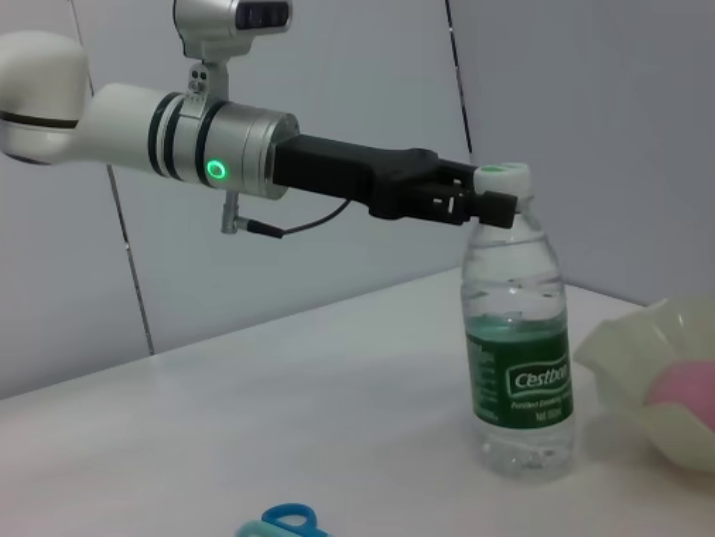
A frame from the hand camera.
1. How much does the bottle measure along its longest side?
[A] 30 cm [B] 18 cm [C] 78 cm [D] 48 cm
B
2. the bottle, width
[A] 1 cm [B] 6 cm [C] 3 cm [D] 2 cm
B
